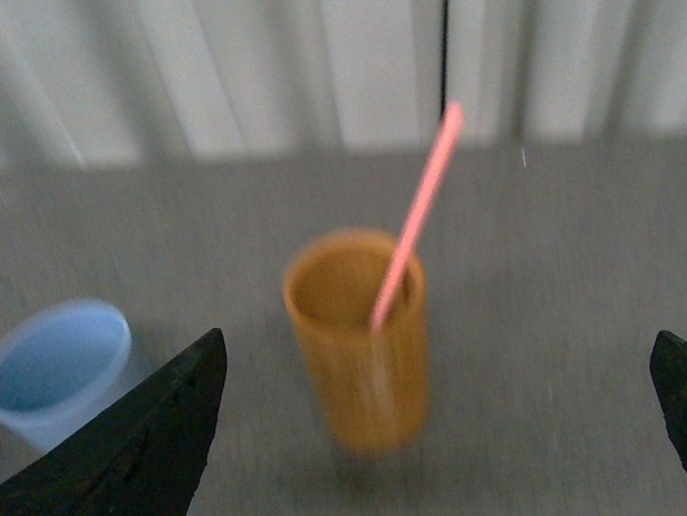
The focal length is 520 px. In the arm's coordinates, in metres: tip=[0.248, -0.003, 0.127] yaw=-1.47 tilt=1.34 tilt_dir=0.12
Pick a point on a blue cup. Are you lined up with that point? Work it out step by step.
Blue cup: pixel (56, 370)
Where the gripper would land, going straight down: below the picture
Error right in the picture ≈ -0.239 m
Error up in the picture ≈ 0.120 m
Picture right, in the arm's axes = (cos(yaw), sin(yaw)) = (cos(-1.47), sin(-1.47)) = (0.101, -0.995)
Picture up, in the arm's axes = (-sin(yaw), cos(yaw)) = (0.995, 0.101)
Move = error right × picture right + error up × picture up = -0.239 × (0.101, -0.995) + 0.120 × (0.995, 0.101) = (0.095, 0.250) m
Goal = tip + move = (0.248, -0.003) + (0.095, 0.250) = (0.343, 0.247) m
Distance to move = √(0.095² + 0.250²) = 0.267 m
Lined up (within 0.02 m)? 0.267 ≥ 0.02, so no
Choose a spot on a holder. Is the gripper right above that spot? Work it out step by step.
Holder: pixel (362, 364)
Where the gripper would land, going straight down: below the picture
Error right in the picture ≈ -0.033 m
Error up in the picture ≈ 0.091 m
Picture right, in the arm's axes = (cos(yaw), sin(yaw)) = (cos(-1.47), sin(-1.47)) = (0.101, -0.995)
Picture up, in the arm's axes = (-sin(yaw), cos(yaw)) = (0.995, 0.101)
Move = error right × picture right + error up × picture up = -0.033 × (0.101, -0.995) + 0.091 × (0.995, 0.101) = (0.087, 0.042) m
Goal = tip + move = (0.248, -0.003) + (0.087, 0.042) = (0.335, 0.039) m
Distance to move = √(0.087² + 0.042²) = 0.097 m
Lined up (within 0.02 m)? 0.097 ≥ 0.02, so no
